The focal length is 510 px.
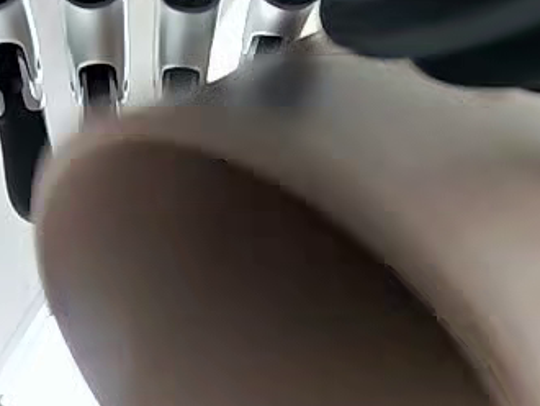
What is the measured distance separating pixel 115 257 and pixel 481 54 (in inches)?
3.34

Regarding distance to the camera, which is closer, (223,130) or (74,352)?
(223,130)

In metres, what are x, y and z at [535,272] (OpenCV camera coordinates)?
(0.035, 0.010, 0.076)

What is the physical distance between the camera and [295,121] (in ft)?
0.245

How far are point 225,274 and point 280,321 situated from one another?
0.058 feet

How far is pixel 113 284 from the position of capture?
0.390ft

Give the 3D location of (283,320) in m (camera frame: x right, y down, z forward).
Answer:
(0.003, 0.029, 0.127)

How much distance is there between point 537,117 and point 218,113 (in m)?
0.064

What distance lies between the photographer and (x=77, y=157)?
0.097 metres

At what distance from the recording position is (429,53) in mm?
68

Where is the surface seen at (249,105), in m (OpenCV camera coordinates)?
(-0.003, -0.015, 0.078)

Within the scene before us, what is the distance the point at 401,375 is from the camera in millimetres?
113

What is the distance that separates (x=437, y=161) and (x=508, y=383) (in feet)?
0.099

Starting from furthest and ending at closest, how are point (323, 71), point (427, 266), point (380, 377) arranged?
point (380, 377), point (323, 71), point (427, 266)

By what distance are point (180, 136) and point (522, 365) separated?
0.176ft

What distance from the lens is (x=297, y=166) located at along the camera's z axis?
0.069 meters

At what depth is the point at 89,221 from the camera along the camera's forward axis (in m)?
0.109

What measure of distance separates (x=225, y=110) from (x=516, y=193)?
1.76 inches

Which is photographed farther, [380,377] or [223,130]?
[380,377]

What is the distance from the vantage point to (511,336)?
0.067 m

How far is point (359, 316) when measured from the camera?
12.5 centimetres

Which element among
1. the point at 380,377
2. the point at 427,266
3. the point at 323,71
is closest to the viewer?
the point at 427,266
